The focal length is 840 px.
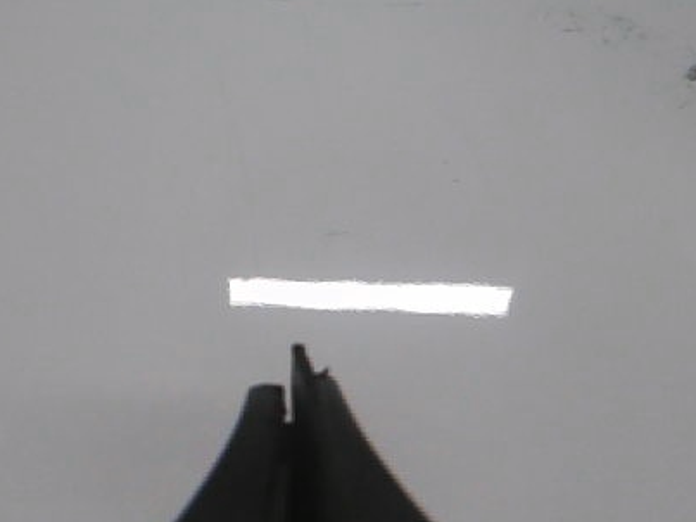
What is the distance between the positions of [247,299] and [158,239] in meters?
0.044

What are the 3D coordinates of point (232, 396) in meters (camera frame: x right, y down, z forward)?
(-0.046, 0.053, 0.334)

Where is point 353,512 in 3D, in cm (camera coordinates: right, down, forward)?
(0.0, 2.4, 8.2)

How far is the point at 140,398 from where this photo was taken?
0.334 meters

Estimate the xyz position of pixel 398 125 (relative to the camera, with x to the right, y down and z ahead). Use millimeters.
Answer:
(21, -56, 346)

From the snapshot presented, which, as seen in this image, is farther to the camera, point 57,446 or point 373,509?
point 57,446

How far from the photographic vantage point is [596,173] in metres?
0.345

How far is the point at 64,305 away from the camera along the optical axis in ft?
1.108

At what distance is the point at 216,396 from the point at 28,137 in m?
0.133

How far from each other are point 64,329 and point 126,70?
110 millimetres

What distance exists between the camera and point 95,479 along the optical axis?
0.331m

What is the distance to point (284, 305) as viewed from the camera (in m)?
0.338

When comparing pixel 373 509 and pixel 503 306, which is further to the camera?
pixel 503 306

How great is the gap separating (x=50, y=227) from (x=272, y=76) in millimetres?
110

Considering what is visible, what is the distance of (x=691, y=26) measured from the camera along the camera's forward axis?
0.353 meters

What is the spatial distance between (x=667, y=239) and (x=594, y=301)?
1.50 inches

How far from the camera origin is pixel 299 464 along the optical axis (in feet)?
0.303

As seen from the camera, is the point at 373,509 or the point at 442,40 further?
the point at 442,40

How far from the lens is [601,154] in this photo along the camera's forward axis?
346mm

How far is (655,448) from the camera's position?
334 mm

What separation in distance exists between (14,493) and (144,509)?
0.052 m
